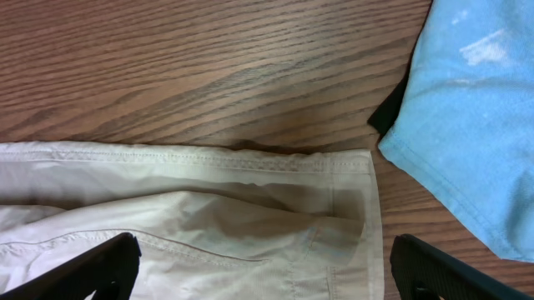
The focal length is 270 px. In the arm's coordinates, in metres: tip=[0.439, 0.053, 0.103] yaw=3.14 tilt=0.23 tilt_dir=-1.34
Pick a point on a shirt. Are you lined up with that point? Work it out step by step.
Shirt: at (467, 109)
Going straight down, the gripper lands at: (273, 166)
Offset right in the picture ≈ 0.122 m
Offset up in the picture ≈ 0.044 m
Picture right, in the arm's axes = (cos(yaw), sin(yaw)) = (cos(3.14), sin(3.14)) = (-1.000, 0.002)
Picture up, in the arm's axes = (-sin(yaw), cos(yaw)) = (-0.002, -1.000)
Move = offset right × picture right + offset up × picture up = 0.122 × (-1.000, 0.002) + 0.044 × (-0.002, -1.000) = (-0.122, -0.044) m
Goal = tip + move = (0.439, 0.053) + (-0.122, -0.044) = (0.317, 0.009) m
Length of the move = √((-0.122)² + (-0.044)²) = 0.130 m
Lined up (within 0.02 m)? 0.130 ≥ 0.02, so no
